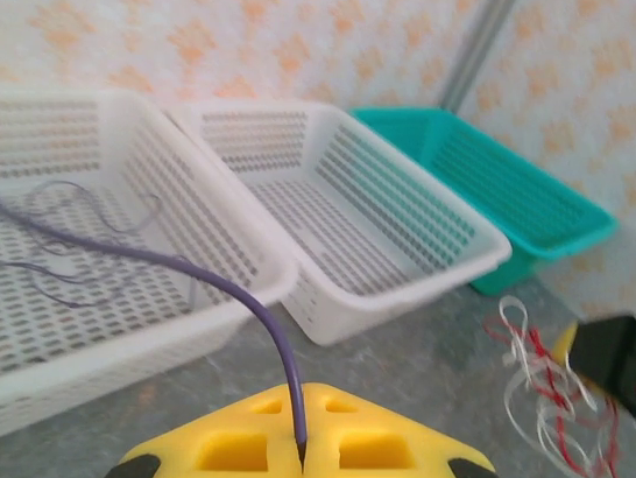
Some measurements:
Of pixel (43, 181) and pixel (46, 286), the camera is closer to pixel (46, 286).
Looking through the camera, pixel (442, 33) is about seven hundred forty-seven millimetres away.
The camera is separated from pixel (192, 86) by five hundred seventy-eight millimetres.
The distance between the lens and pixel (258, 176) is six hundred thirty-two millimetres.
